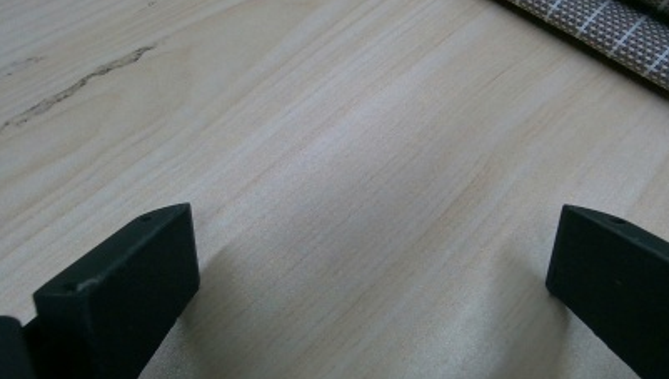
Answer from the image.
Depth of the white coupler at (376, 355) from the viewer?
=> I can't spot any white coupler.
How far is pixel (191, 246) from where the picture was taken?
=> 8.2 cm, roughly.
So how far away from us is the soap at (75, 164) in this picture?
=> No soap in view, so I can't say.
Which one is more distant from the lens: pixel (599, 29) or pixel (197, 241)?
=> pixel (599, 29)
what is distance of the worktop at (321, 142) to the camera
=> The depth is 11.9 cm.
